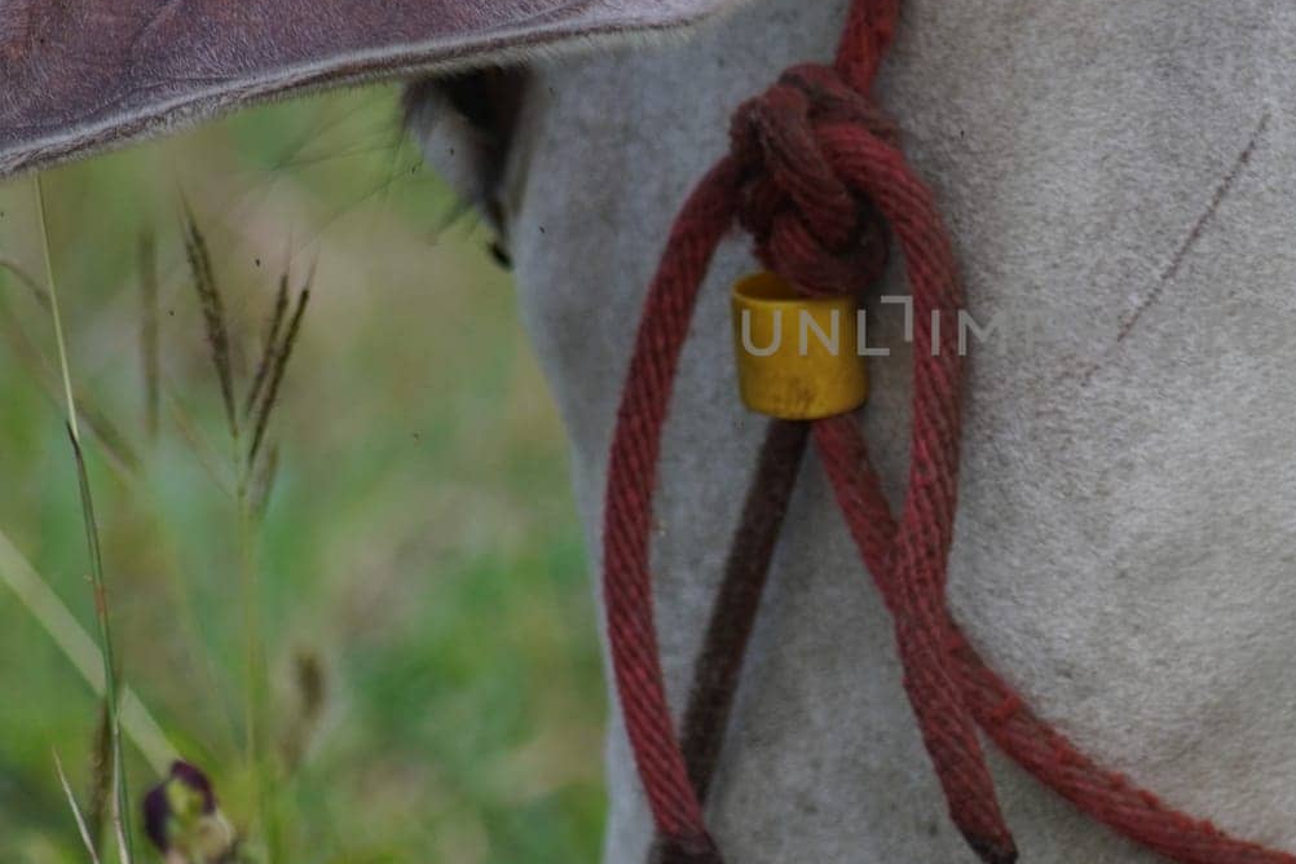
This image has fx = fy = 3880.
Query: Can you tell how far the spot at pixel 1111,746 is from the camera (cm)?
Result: 70.7cm
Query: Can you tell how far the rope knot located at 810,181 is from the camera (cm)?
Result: 69.4cm
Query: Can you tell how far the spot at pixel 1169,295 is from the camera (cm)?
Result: 69.4cm
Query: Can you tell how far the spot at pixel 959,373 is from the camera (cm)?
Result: 70.5cm
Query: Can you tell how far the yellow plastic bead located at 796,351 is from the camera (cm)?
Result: 71.4cm
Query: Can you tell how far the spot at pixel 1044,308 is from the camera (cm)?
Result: 70.2cm
